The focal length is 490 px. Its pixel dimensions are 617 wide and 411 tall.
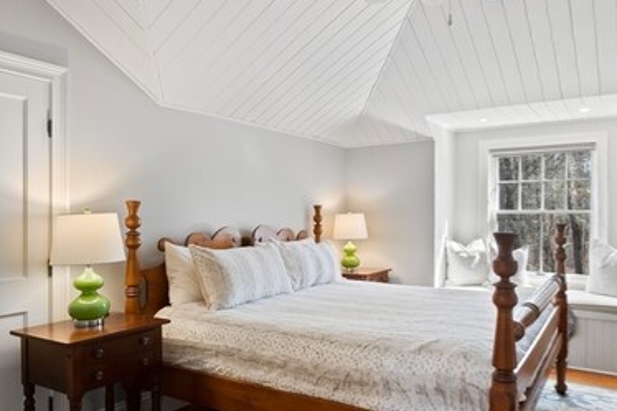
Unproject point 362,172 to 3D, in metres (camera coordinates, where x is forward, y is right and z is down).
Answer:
(5.68, 0.64, -0.38)

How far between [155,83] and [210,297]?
1.49m

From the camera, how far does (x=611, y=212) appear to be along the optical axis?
467 centimetres

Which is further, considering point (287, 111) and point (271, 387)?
point (287, 111)

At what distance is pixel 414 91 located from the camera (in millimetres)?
4472

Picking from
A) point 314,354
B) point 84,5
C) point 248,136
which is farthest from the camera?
point 248,136

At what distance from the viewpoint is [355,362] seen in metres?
2.30

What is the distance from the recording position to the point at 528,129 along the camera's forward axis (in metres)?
5.13

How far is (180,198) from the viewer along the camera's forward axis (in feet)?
12.2

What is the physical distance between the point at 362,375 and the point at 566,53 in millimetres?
2850

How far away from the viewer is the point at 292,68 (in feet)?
12.6

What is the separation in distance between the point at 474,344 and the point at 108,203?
237 cm

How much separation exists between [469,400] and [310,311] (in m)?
1.25

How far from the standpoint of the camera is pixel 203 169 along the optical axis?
3.94 metres

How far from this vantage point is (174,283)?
333 cm

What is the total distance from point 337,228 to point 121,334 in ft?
10.0

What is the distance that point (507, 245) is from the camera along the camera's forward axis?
186 cm

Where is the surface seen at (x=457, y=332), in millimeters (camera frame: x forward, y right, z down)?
(2418, 759, 643)

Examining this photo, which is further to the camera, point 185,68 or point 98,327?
point 185,68

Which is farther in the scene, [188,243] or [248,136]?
[248,136]

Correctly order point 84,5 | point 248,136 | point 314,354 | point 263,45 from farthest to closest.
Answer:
point 248,136 → point 263,45 → point 84,5 → point 314,354

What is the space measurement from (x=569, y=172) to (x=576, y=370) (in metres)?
1.99

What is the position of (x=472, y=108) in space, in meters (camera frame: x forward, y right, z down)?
(4.51, 1.55, -0.91)
